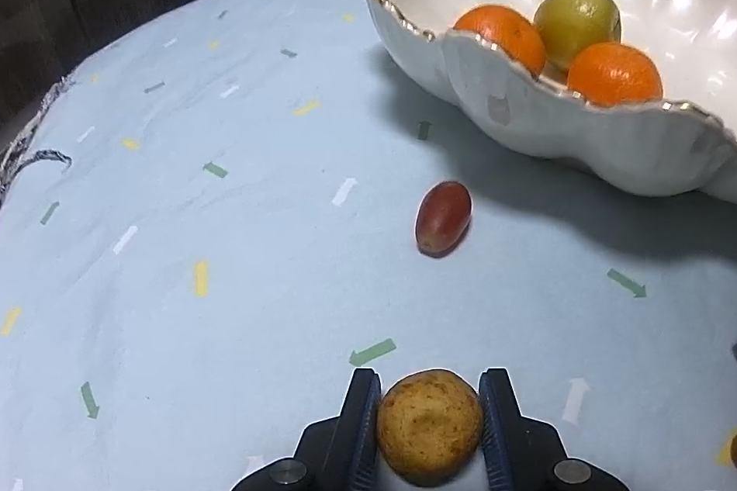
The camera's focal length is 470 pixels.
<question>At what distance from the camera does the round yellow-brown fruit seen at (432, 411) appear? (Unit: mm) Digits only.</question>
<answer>106</answer>
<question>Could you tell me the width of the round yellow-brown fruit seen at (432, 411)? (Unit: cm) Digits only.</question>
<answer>2.6</answer>
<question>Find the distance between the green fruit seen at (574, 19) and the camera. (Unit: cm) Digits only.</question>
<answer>19.6</answer>
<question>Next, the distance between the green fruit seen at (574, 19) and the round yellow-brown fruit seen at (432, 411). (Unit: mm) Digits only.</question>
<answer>190</answer>
